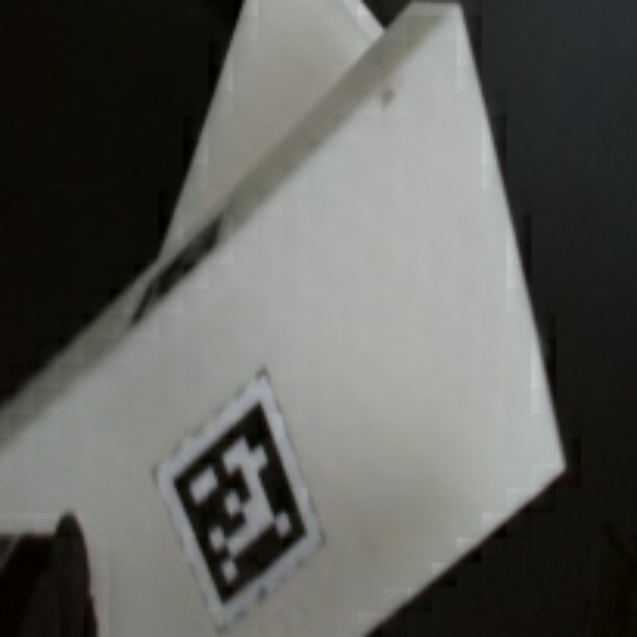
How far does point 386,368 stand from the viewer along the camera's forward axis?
9.8 cm

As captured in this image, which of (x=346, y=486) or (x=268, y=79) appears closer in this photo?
(x=346, y=486)

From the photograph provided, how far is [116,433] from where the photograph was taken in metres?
0.095

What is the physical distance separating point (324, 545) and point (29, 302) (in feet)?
0.656

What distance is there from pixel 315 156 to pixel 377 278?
1.8 centimetres

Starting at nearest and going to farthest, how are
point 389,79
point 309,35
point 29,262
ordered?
point 389,79 → point 309,35 → point 29,262

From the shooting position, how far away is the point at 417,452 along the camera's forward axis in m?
0.101

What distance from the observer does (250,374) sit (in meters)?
0.095

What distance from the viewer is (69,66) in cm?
22.5

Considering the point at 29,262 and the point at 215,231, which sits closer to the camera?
the point at 215,231

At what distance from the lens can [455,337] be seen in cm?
9.8

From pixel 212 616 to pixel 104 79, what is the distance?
0.576 ft

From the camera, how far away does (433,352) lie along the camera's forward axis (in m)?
0.098

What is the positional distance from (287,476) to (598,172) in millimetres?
215

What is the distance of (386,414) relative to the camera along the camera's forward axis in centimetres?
9.9

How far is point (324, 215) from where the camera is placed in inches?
3.61

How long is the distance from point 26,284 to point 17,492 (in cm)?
16.7

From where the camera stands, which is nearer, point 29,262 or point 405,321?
point 405,321

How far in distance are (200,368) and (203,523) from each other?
0.74 inches

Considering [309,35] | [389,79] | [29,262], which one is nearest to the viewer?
[389,79]

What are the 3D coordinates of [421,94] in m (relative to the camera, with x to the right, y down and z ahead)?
(0.019, -0.023, 0.089)

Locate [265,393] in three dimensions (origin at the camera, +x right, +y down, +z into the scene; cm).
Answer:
(-1.0, 0.8, 9.6)

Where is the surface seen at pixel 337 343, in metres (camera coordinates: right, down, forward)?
(0.004, 0.003, 0.096)
